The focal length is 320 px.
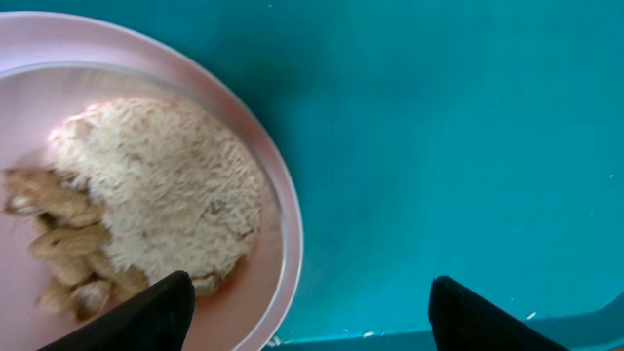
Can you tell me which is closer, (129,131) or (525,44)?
(129,131)

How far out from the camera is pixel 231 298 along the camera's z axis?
140 mm

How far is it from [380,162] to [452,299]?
0.286 ft

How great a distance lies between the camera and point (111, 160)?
128mm

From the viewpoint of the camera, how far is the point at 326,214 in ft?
0.54

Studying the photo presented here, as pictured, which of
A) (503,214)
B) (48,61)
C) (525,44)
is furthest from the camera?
(503,214)

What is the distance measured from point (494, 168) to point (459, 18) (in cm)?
7.8

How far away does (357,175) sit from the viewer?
16.1 cm

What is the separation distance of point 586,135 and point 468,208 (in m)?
0.07

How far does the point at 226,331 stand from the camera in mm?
133

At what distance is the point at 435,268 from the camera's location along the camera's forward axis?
0.595ft

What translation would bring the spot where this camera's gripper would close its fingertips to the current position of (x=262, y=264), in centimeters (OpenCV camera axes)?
(-2.1, 0.5, 4.3)

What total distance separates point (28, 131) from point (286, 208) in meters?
0.11

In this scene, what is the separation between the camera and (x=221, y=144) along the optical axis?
131 millimetres

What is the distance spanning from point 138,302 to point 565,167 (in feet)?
0.68

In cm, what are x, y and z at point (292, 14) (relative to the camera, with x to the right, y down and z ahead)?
(-0.9, -7.0, 13.7)

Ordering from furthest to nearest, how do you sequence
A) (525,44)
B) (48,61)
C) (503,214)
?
(503,214)
(525,44)
(48,61)

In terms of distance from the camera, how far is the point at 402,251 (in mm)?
176

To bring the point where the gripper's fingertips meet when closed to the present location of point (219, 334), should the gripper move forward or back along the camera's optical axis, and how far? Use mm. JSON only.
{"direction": "forward", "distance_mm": 38}

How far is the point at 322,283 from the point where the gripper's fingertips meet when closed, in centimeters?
8.6

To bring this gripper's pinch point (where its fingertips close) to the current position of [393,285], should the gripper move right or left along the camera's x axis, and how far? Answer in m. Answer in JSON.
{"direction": "right", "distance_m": 0.047}

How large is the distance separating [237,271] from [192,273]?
0.064 ft

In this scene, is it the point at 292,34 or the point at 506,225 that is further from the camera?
the point at 506,225

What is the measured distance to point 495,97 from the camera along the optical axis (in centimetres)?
15.6

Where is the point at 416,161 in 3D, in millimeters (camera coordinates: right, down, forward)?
(53, -8, 162)

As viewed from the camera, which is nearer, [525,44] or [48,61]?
[48,61]

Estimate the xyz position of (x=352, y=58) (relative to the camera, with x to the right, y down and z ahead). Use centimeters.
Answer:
(1.8, -5.4, 14.4)
